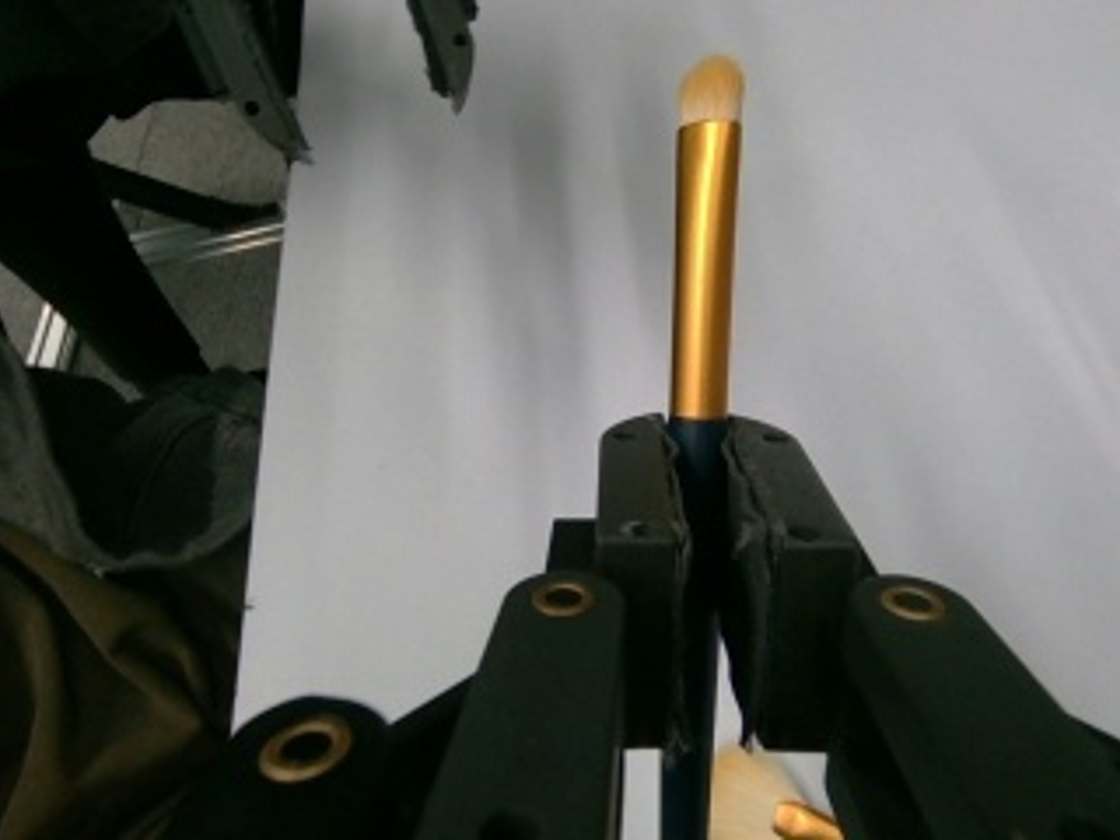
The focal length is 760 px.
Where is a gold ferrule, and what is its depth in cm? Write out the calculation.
Position in the image: (705, 138)
Opposite edges: (695, 418), (710, 125)
Apparent size = sqrt((710 - 695)^2 + (418 - 125)^2) = 293 px
Actual size: about 3.5 cm
Distance from the camera = focal length * actual size / apparent size = 760 * 3.5 / 293 = 9.1 cm
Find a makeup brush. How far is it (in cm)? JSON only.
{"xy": [712, 257], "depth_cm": 9.0}
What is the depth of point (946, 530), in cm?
20.5
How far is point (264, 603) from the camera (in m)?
0.23
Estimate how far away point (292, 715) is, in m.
0.06
